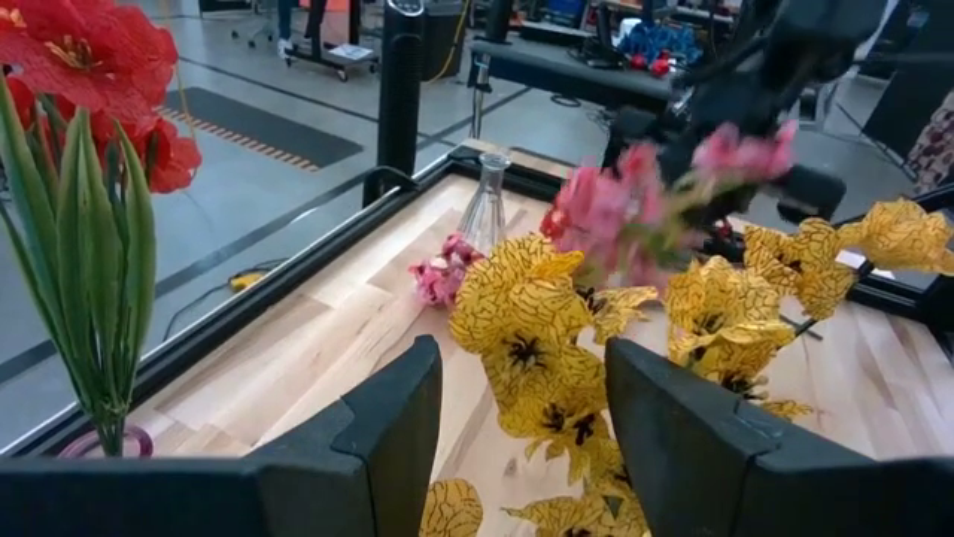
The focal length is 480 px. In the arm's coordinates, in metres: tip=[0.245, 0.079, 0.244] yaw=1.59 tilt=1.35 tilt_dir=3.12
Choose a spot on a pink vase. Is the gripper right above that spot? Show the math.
Pink vase: at (137, 440)
Going straight down, the gripper lands: below the image
Offset right in the image ~ -0.157 m
Offset up in the image ~ 0.069 m
Image right, in the arm's axes = (cos(yaw), sin(yaw)) = (cos(1.59), sin(1.59)) = (-0.019, 1.000)
Image up, in the arm's axes = (-sin(yaw), cos(yaw)) = (-1.000, -0.019)
Move = offset right * image right + offset up * image up = -0.157 * (-0.019, 1.000) + 0.069 * (-1.000, -0.019) = (-0.066, -0.158) m
New position = tip + move = (0.245, 0.079) + (-0.066, -0.158) = (0.179, -0.079) m
Distance to move = sqrt((-0.066)**2 + (-0.158)**2) = 0.171 m
Lined up (within 0.02 m)? 0.171 >= 0.02, so no
